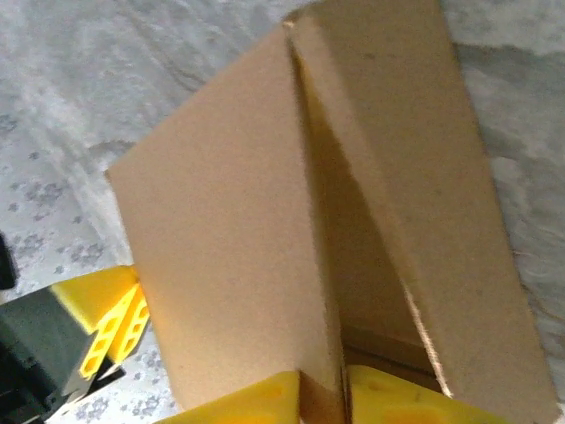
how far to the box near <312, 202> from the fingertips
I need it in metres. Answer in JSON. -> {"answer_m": 0.047}
